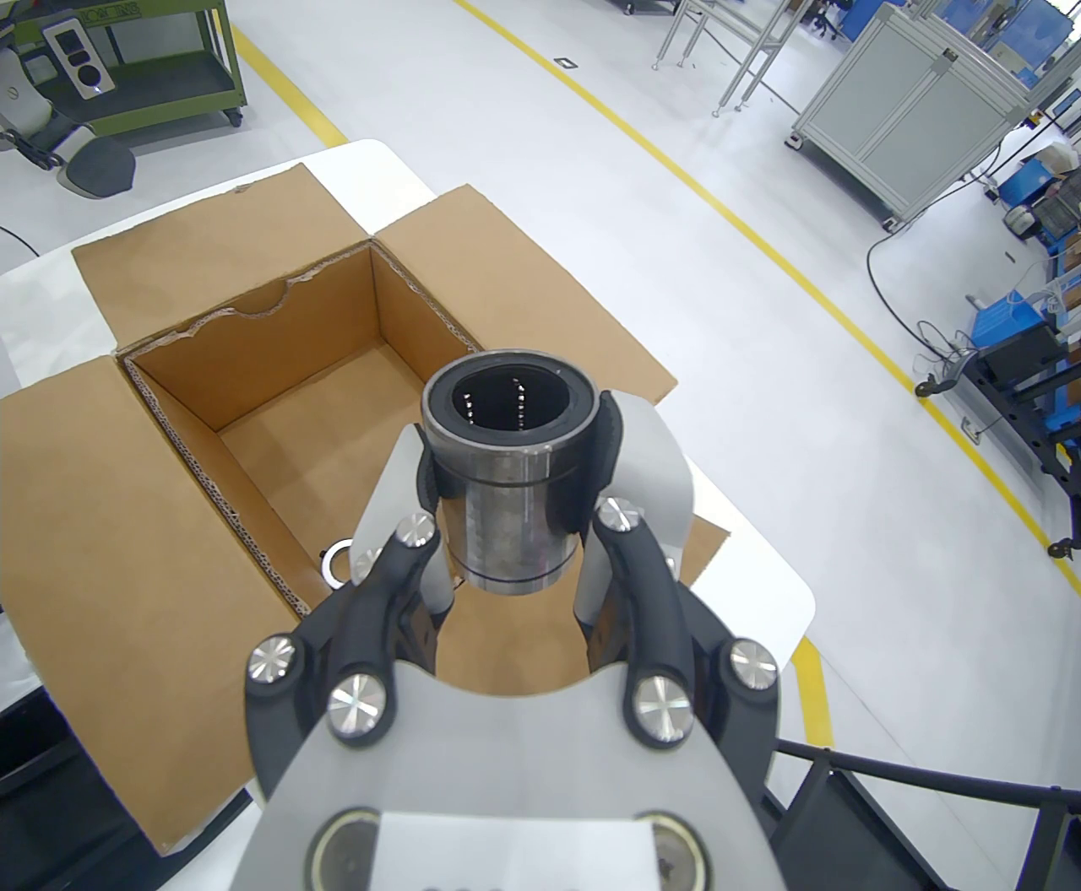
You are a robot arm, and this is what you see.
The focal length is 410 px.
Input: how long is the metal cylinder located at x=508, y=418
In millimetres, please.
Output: Around 76 millimetres.
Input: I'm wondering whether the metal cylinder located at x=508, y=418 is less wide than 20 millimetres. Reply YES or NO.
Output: NO.
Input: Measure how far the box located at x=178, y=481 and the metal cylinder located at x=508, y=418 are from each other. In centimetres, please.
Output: Around 26.7 centimetres.
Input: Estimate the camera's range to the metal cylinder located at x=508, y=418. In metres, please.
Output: Around 0.135 metres.
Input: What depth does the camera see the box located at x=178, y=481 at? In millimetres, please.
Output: Around 269 millimetres.
